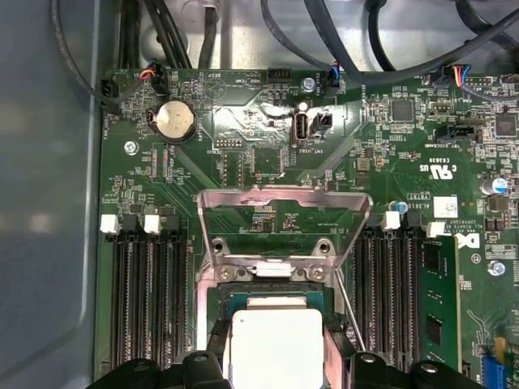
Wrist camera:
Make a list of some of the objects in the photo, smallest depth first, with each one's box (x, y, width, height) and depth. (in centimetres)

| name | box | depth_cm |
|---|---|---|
| black cable | [304, 0, 215, 86] | 12.5 |
| black cable | [260, 0, 70, 71] | 12.6 |
| green motherboard | [95, 70, 424, 312] | 15.5 |
| black RAM slot | [109, 235, 19, 135] | 16.3 |
| black RAM slot | [148, 237, 20, 130] | 16.4 |
| black RAM slot | [169, 237, 18, 121] | 16.5 |
| black RAM slot | [380, 233, 14, 130] | 16.5 |
| black RAM slot | [392, 237, 15, 133] | 16.6 |
| black RAM slot | [352, 237, 15, 105] | 16.6 |
| black RAM slot | [372, 237, 15, 116] | 16.6 |
| black cable | [365, 0, 31, 71] | 18.5 |
| black cable | [154, 0, 38, 69] | 18.6 |
| black cable | [144, 0, 37, 69] | 18.6 |
| black cable | [117, 1, 12, 68] | 18.6 |
| black cable | [127, 0, 13, 69] | 19.1 |
| black cable | [198, 7, 19, 62] | 19.1 |

